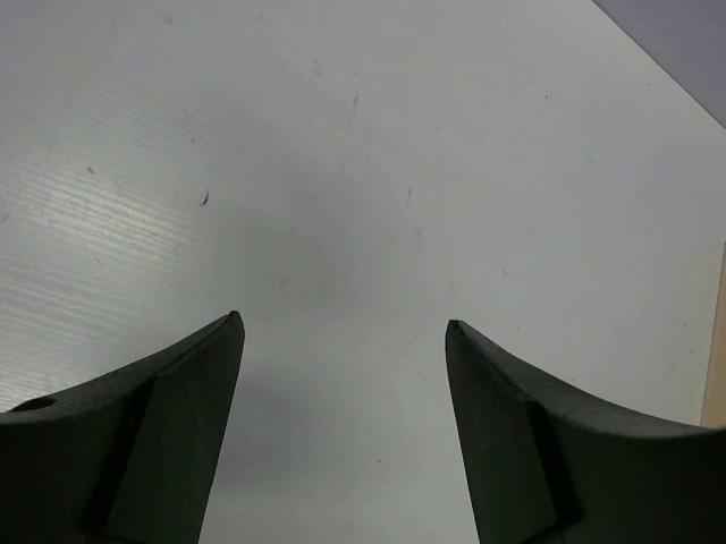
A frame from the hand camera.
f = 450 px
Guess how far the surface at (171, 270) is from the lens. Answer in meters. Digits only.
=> 0.291
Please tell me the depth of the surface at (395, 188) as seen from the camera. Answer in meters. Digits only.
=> 0.371
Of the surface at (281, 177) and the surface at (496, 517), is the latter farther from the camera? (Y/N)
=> N.
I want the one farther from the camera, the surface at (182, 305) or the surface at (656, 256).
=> surface at (656, 256)
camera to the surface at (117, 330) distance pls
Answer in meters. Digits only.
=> 0.276
